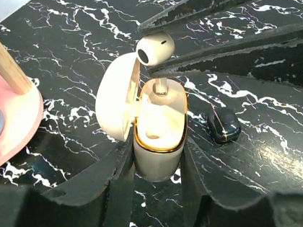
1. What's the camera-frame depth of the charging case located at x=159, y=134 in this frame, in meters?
Approximately 0.12 m.
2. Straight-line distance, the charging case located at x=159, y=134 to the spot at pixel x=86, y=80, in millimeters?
Straight line: 416 mm.
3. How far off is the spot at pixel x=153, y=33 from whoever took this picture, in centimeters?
It's 12 cm away.
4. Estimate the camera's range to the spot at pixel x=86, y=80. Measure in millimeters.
About 512 mm from the camera.
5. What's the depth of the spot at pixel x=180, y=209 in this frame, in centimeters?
38 cm or so.
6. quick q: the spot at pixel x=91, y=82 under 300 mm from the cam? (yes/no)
No
